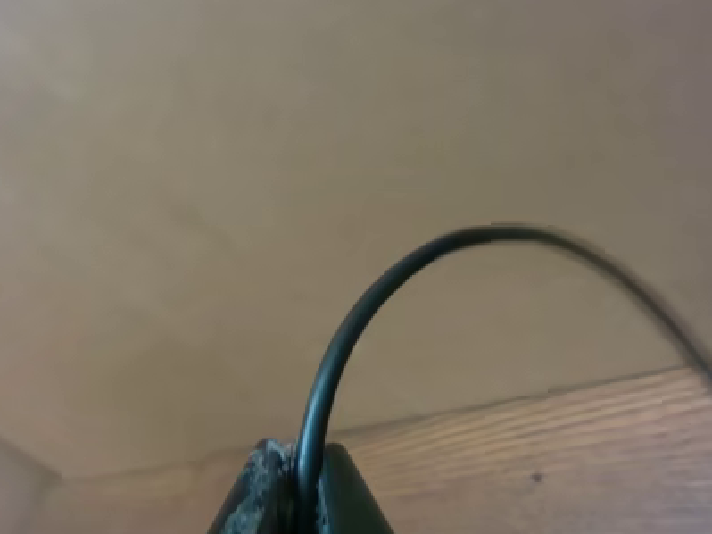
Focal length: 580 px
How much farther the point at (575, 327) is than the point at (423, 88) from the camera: 0.11 m.
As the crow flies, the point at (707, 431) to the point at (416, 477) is 0.23 m.
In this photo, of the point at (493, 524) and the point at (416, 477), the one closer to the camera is the point at (493, 524).
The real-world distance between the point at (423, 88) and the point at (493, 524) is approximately 0.32 m.
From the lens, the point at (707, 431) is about 0.39 m away.
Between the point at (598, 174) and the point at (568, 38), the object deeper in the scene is the point at (598, 174).
